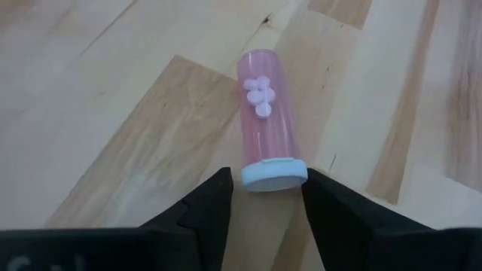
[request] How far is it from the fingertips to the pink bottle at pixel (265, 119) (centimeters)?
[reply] I estimate 2.7 cm.
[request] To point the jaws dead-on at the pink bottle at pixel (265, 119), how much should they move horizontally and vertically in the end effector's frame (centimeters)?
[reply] Move the gripper 0.1 cm to the left and 2.7 cm up.
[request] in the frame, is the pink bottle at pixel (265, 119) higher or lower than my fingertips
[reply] The pink bottle at pixel (265, 119) is higher in the frame.
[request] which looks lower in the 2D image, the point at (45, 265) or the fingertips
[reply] The point at (45, 265) is lower in the 2D image.
